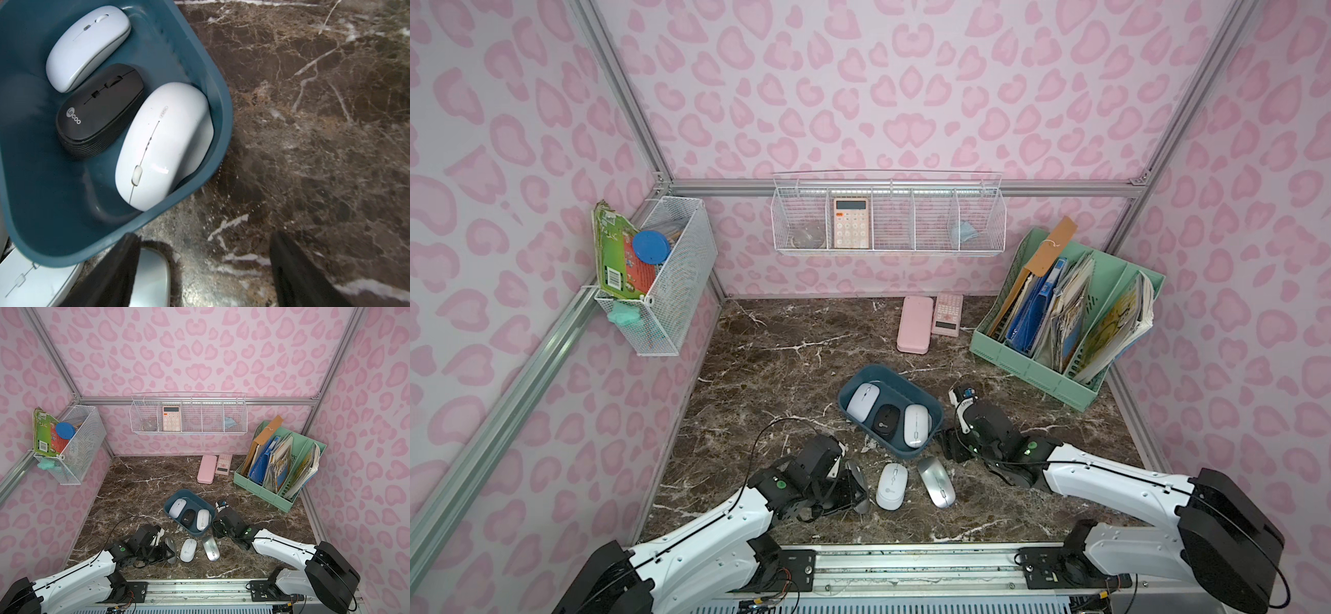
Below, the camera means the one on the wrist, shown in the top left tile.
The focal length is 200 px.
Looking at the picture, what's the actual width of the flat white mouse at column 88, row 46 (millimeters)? 52 millimeters
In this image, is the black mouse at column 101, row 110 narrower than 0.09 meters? yes
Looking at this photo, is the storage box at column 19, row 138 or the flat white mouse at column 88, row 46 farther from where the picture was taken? the flat white mouse
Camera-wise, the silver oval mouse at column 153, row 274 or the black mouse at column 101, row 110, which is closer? the silver oval mouse
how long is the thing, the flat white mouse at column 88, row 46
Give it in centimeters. 10.8 centimeters
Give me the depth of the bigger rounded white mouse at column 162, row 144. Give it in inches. 6.1 inches
